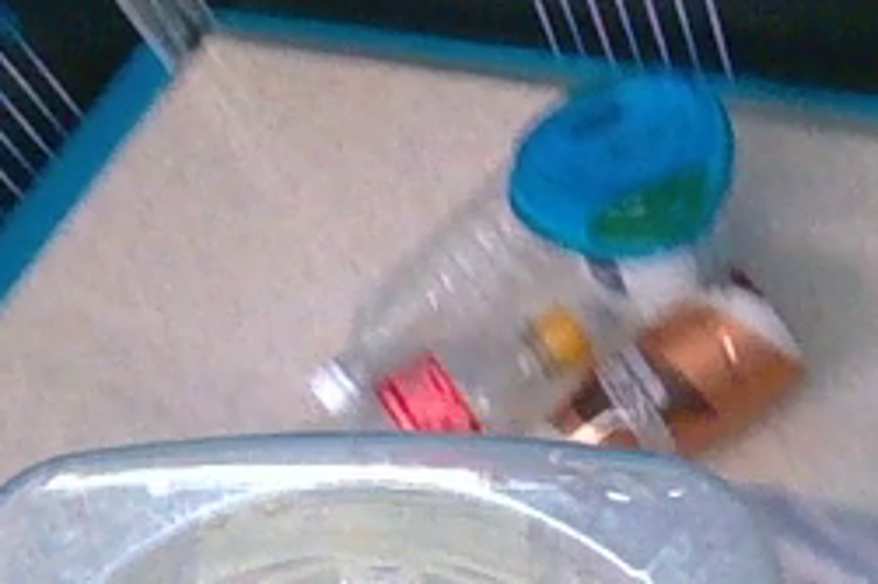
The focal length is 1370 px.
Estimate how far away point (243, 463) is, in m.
0.100
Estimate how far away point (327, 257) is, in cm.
77.6
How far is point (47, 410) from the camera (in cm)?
80.2
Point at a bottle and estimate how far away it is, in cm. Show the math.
Pixel: (711, 365)
Opposite edges: (637, 339), (715, 443)
Size in the image = sqrt((715 - 637)^2 + (443 - 339)^2) = 130 px
True size ≈ 5.4 cm
Depth = focal length * true size / size in the image = 1370 * 5.4 / 130 = 56.9 cm
